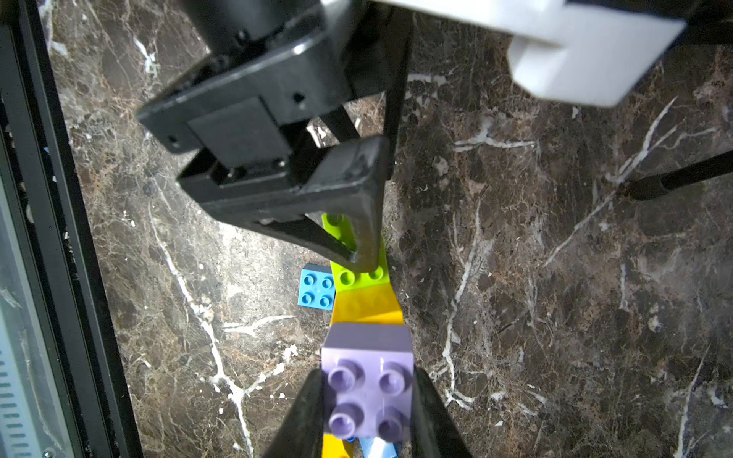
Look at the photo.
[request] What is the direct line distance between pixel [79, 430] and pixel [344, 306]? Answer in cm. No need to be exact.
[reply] 36
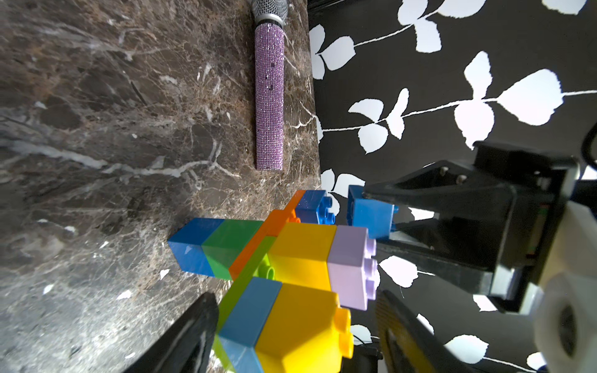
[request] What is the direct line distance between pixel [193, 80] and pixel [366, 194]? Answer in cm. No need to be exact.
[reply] 19
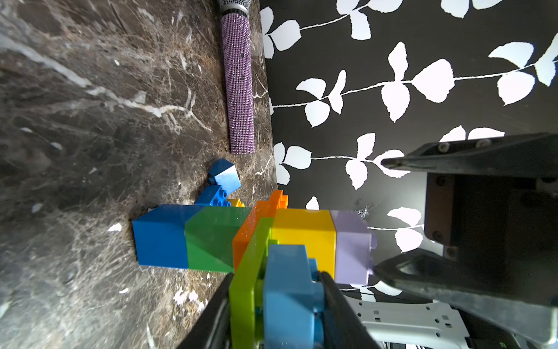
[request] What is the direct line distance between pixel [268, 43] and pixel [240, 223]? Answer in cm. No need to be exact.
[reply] 65
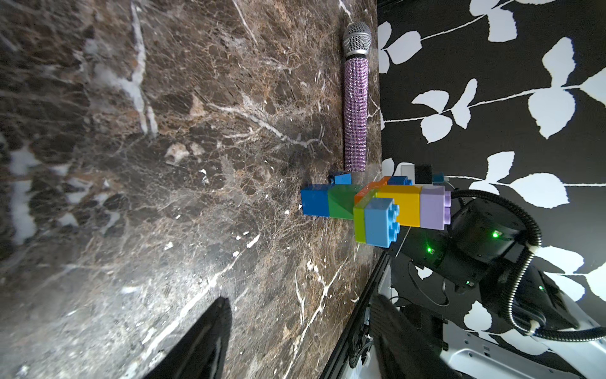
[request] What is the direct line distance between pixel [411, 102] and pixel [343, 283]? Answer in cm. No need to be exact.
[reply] 55
